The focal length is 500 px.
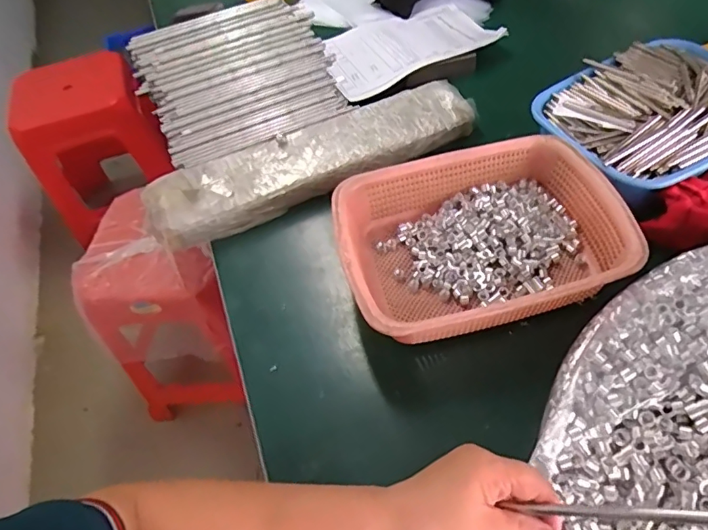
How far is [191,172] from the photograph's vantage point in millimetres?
649

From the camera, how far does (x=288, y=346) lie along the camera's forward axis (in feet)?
1.751

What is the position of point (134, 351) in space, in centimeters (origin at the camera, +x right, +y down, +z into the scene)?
(-43.4, 17.2, 104.6)

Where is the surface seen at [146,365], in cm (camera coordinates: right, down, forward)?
(-43.2, 20.9, 109.9)

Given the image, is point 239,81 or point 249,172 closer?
point 249,172

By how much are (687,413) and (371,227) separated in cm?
37.0

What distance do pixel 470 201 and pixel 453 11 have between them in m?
0.508

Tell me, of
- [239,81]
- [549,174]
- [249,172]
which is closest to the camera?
[549,174]

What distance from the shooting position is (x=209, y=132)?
2.277ft

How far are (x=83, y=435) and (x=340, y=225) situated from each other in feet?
3.771

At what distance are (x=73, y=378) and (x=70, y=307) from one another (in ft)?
0.649

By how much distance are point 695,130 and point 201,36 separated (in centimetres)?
69.1

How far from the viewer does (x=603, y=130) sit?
1.876 feet

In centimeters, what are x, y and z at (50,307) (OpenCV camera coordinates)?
(-81.4, 11.4, 142.7)

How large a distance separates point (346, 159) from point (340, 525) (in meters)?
0.436

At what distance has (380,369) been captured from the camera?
1.691 ft

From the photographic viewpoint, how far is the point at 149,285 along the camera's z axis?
91.4cm

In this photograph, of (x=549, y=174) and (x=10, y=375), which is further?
(x=10, y=375)

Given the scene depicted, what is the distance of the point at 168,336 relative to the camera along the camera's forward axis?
998 mm

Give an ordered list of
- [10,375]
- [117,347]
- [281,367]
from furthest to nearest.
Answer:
[10,375] > [117,347] > [281,367]

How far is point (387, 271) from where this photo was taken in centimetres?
57.3

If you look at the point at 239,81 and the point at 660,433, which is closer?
the point at 660,433

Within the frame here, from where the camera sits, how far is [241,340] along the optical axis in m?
0.551
